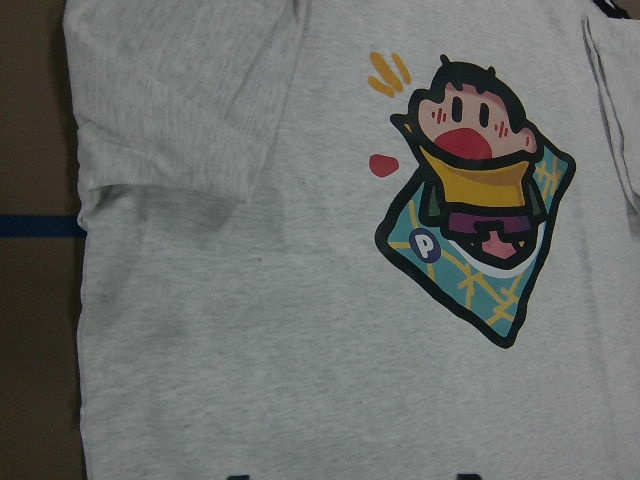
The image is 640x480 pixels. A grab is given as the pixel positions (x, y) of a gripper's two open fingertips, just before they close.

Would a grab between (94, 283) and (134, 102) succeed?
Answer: No

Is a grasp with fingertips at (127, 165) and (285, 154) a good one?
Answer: No

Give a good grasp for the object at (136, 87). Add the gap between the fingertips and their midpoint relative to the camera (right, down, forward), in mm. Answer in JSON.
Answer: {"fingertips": [[191, 230], [223, 96]], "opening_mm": 75, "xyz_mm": [-58, -42, 239]}

